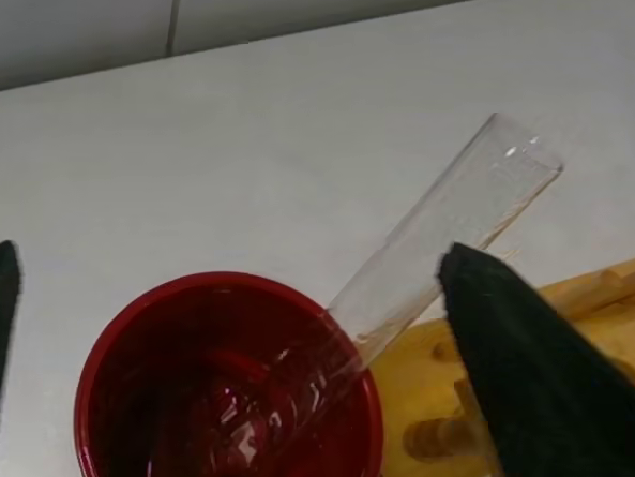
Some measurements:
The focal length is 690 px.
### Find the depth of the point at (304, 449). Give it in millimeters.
210

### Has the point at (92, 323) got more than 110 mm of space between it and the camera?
Yes

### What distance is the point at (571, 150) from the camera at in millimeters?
363

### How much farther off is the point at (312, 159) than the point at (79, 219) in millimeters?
43

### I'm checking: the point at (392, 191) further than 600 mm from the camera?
No

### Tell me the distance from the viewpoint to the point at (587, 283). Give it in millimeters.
325

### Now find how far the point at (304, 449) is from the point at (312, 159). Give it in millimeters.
150

